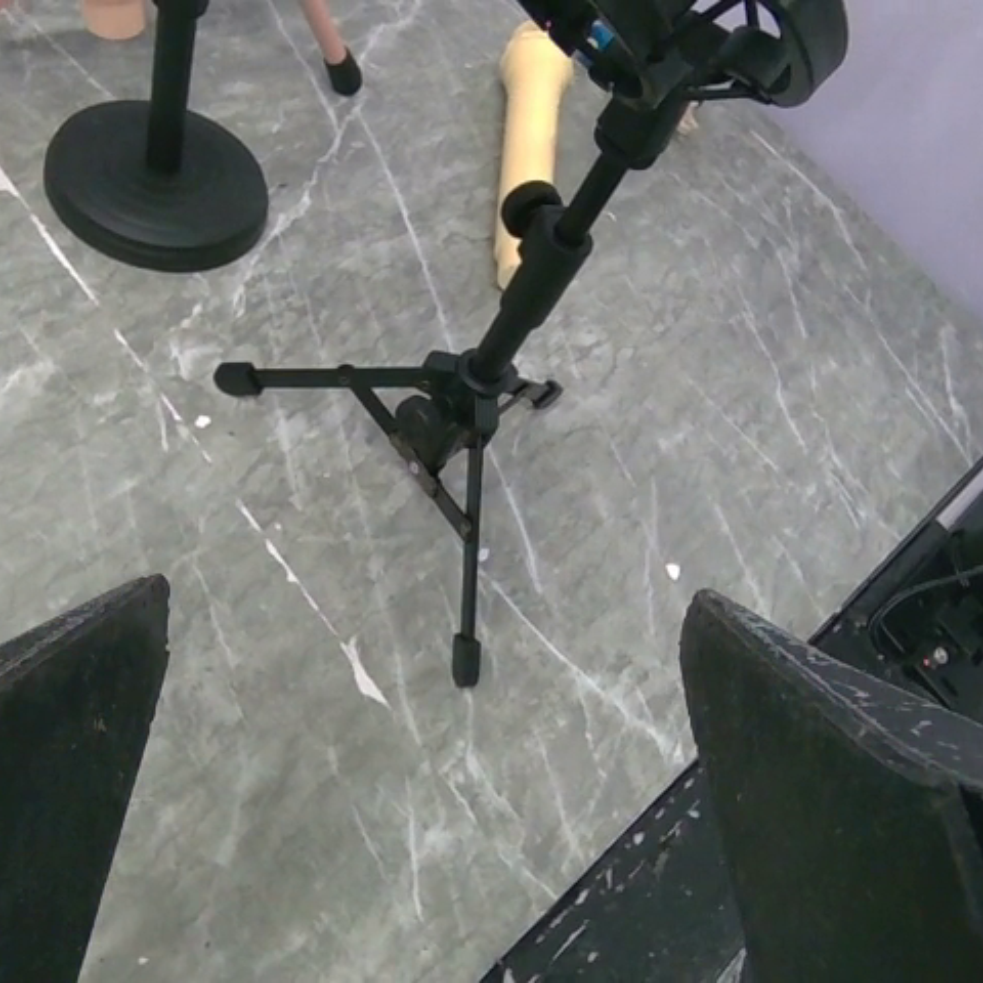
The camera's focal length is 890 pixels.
**how much do we shift the wrist sideways to center the fingers on the black clip stand at (156,185)
(Unit: metres) Digits only. Count right as positive.**
-0.147

**What's the distance from my viewpoint to the black clip stand at (156,185) in metres? Digits only.**
0.438

